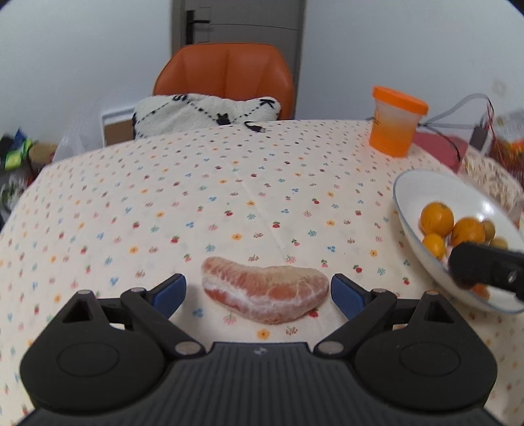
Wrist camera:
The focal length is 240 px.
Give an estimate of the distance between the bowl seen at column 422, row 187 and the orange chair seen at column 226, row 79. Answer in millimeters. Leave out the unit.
755
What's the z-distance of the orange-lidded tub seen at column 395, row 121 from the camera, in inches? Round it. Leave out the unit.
13
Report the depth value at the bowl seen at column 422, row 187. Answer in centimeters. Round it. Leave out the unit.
24
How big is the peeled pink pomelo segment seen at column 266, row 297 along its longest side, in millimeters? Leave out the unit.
80
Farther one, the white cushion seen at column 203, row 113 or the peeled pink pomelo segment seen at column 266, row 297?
white cushion
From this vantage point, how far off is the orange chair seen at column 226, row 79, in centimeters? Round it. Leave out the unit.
76
